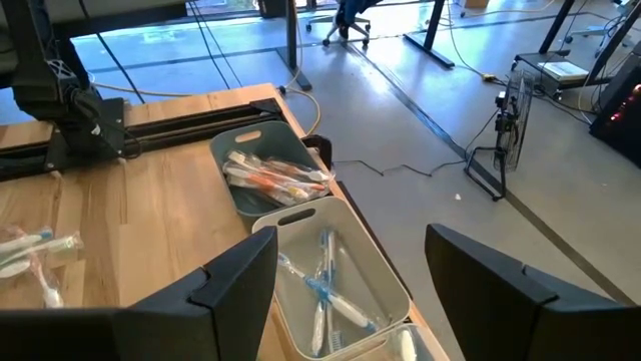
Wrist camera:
Quick check: fingertips to the toothbrush at (344, 306), along the approach axis, how far?
[A] 14.9 cm
[B] 21.7 cm
[C] 31.4 cm
B
on the wrist cam picture how far up or down is the toothbrush at (344, 306) from where the fingers aim
[A] up 22.4 cm
[B] down 22.4 cm
B
